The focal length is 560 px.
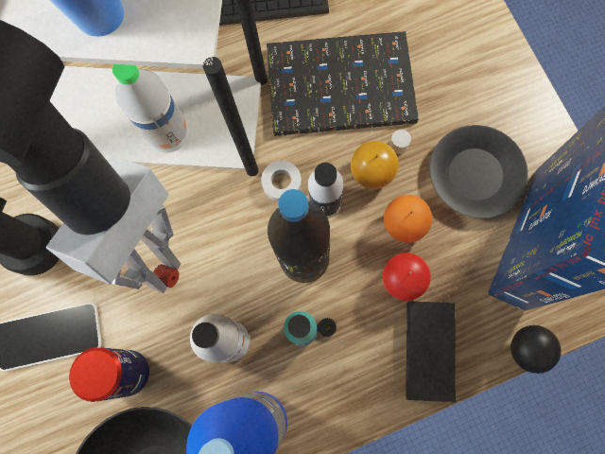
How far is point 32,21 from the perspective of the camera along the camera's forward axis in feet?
1.980

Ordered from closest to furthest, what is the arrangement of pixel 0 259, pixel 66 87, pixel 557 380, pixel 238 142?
pixel 238 142 → pixel 0 259 → pixel 66 87 → pixel 557 380

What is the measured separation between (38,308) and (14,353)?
6.9 cm

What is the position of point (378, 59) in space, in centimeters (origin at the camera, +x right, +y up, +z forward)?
(12.5, 27.6, 91.9)

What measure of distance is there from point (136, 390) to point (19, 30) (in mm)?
562

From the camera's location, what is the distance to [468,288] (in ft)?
2.749

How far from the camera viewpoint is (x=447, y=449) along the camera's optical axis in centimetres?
142.9

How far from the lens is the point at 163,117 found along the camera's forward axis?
797mm

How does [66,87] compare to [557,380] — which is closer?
[66,87]

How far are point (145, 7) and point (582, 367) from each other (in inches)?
54.72

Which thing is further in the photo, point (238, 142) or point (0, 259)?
point (0, 259)

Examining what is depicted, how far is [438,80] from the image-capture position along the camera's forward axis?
921mm

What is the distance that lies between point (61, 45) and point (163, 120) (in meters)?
0.217

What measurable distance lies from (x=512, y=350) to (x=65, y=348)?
2.110 ft

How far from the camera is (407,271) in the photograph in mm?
784

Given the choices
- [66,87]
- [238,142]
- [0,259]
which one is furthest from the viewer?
[66,87]

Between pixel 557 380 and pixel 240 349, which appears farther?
pixel 557 380

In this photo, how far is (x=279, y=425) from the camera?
0.680 metres

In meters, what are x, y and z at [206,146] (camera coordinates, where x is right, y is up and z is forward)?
(-0.152, 0.129, 0.901)

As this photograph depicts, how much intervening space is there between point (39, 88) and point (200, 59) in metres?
0.233

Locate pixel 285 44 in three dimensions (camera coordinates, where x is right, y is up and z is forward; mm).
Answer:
(-27, 301, 932)

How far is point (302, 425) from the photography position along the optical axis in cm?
80.2

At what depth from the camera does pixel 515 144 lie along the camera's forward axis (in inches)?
34.17
